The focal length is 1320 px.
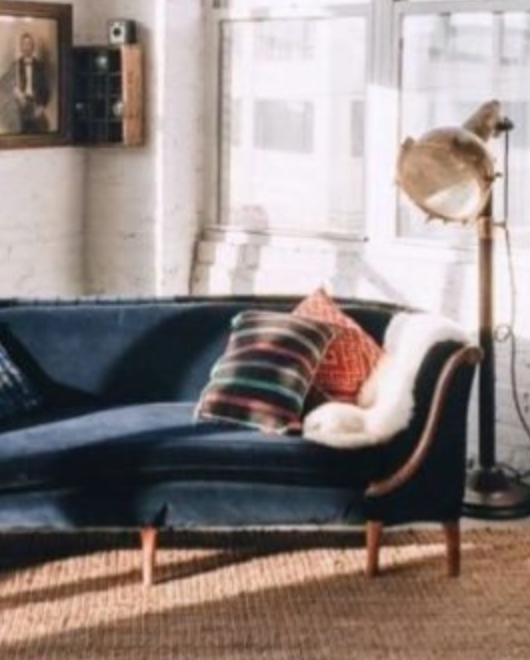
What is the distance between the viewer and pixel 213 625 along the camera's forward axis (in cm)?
385

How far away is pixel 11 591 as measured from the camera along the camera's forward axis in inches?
161

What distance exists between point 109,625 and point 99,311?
122 cm

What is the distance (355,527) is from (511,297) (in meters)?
1.29

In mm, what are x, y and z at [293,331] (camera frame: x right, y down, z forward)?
(92, 1, 4424)

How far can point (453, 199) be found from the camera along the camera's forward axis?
4623mm

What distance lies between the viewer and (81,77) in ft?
18.6

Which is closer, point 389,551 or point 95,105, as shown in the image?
point 389,551

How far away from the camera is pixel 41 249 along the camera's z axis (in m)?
5.66

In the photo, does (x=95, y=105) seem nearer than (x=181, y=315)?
No

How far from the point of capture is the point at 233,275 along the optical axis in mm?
5756

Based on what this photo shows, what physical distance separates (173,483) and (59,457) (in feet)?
1.15

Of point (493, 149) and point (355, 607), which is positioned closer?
point (355, 607)

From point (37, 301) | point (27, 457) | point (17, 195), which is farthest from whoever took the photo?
point (17, 195)

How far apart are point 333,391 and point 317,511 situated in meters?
0.49

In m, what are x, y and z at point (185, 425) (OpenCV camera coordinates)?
(-0.25, 0.30, 4.19)

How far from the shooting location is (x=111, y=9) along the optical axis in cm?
566

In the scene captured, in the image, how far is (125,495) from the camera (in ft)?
13.2

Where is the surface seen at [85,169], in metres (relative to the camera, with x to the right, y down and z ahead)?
(-0.81, -0.72, 5.85)

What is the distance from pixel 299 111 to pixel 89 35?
3.35 ft

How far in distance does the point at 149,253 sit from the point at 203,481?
1880 mm

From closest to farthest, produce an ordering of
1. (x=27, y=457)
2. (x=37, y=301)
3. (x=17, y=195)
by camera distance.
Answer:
1. (x=27, y=457)
2. (x=37, y=301)
3. (x=17, y=195)

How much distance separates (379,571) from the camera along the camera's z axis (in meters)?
4.26
